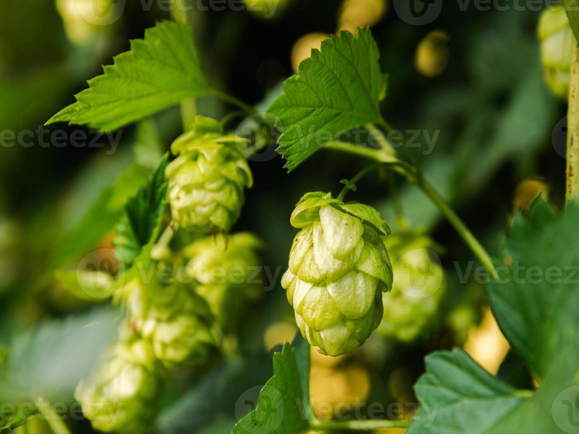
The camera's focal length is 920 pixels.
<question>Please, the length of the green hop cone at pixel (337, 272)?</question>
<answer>At full length, the green hop cone at pixel (337, 272) measures close to 3.7 centimetres.</answer>
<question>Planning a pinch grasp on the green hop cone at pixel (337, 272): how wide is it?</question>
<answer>Measured across, the green hop cone at pixel (337, 272) comes to 2.5 centimetres.</answer>
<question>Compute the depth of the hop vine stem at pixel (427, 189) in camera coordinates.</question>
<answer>Relative to the camera, the hop vine stem at pixel (427, 189) sits at a depth of 24.8 centimetres.</answer>
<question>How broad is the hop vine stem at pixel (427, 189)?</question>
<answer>Side to side, the width of the hop vine stem at pixel (427, 189) is about 0.3 centimetres.</answer>
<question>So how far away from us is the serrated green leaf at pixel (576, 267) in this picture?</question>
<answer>The scene depth at the serrated green leaf at pixel (576, 267) is 17.8 centimetres.</answer>
